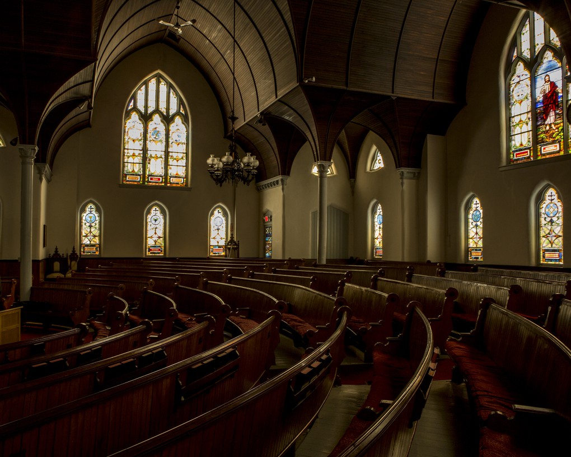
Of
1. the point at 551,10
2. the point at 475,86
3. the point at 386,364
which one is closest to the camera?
the point at 386,364

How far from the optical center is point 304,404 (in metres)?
2.62

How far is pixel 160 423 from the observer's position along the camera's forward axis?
2383 mm

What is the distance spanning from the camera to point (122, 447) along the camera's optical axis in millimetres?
2160

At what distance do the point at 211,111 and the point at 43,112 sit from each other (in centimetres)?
926

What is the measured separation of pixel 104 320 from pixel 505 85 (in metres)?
11.8

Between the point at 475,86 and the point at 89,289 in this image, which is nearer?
the point at 89,289

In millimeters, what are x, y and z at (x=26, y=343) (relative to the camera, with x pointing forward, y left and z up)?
(3764, 2115, -940)

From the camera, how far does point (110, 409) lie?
2.05 meters

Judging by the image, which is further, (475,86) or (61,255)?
(61,255)

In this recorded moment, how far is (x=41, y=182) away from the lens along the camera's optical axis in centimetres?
1452

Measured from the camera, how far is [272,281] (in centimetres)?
724

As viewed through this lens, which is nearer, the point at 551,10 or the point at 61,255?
the point at 551,10

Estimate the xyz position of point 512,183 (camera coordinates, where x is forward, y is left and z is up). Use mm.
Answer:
(12398, -6109, 1213)

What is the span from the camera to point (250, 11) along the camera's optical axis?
42.5ft

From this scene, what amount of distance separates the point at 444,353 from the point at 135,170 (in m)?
15.4

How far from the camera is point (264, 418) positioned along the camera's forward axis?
210cm

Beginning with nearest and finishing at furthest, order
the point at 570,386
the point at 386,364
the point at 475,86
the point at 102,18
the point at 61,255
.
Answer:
1. the point at 570,386
2. the point at 386,364
3. the point at 102,18
4. the point at 475,86
5. the point at 61,255

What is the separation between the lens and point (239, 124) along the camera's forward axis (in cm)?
1783

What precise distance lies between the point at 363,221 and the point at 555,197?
7.94 meters

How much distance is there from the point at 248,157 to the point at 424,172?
608 centimetres

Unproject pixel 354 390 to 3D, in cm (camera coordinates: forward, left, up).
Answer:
(431, -64, -151)

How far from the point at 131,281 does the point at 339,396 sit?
5807mm
